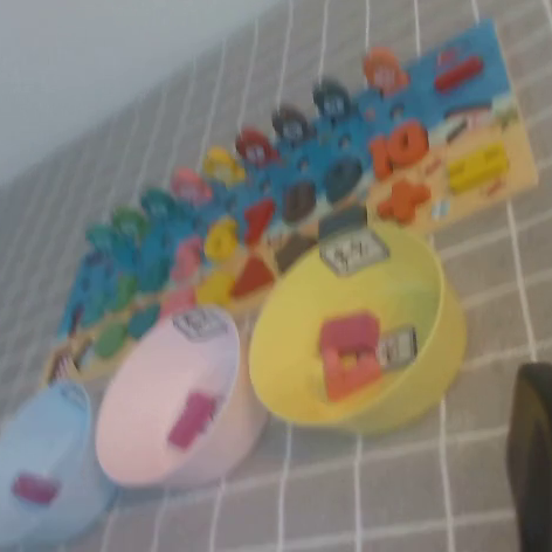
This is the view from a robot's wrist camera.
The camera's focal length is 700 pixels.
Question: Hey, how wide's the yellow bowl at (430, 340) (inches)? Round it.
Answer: 5 inches or so.

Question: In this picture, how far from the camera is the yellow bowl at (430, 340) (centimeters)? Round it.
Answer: The yellow bowl at (430, 340) sits about 31 centimeters away.

